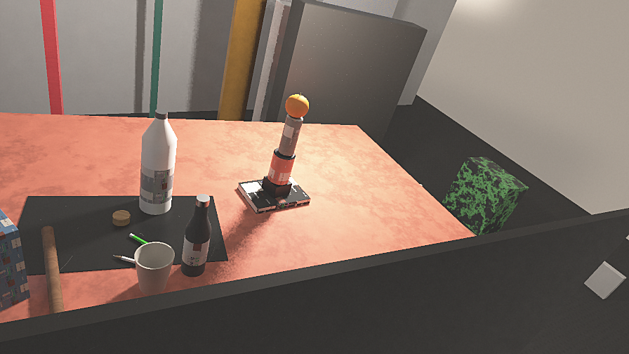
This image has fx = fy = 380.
Input: How far away from the viewer does the cylinder located at (121, 218) sit? Roughly is fine.
Output: ~1034 millimetres
Input: Estimate the camera's range to the can located at (280, 168). Roughly is fine.
Output: ~1248 millimetres
Input: Distance from camera to the book located at (267, 201): does it exceed 3000 millimetres?
Output: no
